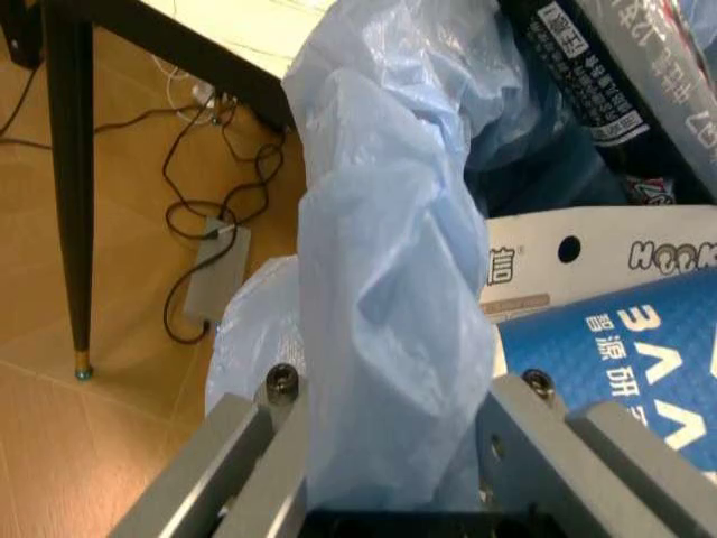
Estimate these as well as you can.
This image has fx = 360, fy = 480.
the depth at the surface at (50, 268) (inches)?
=> 36.2
Is it more than 81 inches from the camera to the surface at (139, 363)?
=> no
How much more distant from the viewpoint is the surface at (229, 137) than the surface at (98, 465) (inches)?
=> 20.8
